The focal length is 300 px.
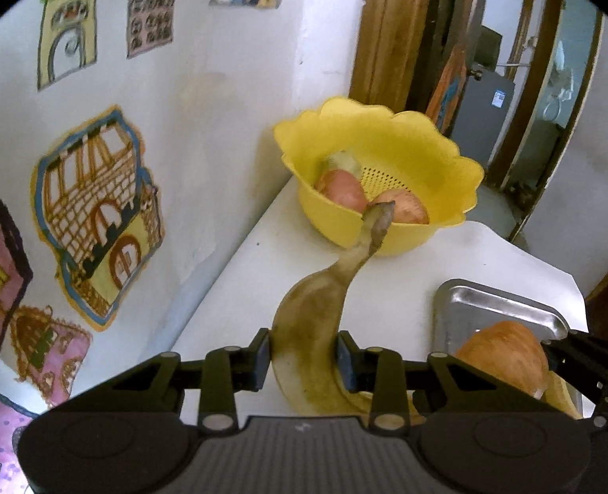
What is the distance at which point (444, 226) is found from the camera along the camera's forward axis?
0.223 m

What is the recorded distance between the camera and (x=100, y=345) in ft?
0.435

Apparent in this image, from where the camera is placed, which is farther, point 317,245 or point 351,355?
point 317,245

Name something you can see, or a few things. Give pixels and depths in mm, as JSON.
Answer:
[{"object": "spotted yellow banana", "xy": [307, 308], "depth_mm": 133}, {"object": "yellow bowl", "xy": [384, 149], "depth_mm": 366}]

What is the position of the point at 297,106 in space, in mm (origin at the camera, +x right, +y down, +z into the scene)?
(-9, -193, 369)

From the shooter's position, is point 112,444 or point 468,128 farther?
point 468,128

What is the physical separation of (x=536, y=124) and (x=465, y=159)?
2081 millimetres

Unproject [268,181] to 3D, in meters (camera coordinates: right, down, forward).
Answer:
(-0.043, -0.080, 0.348)

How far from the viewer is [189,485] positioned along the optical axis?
3.7 centimetres

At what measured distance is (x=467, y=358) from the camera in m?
0.125

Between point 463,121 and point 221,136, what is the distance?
1676mm

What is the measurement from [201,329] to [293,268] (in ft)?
0.352

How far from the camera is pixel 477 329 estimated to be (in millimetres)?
258

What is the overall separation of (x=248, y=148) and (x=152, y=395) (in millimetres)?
254

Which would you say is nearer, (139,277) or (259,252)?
(139,277)

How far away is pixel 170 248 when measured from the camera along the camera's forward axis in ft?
0.637

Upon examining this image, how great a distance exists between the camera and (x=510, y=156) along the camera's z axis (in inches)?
69.10

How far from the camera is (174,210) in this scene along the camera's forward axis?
7.31 inches
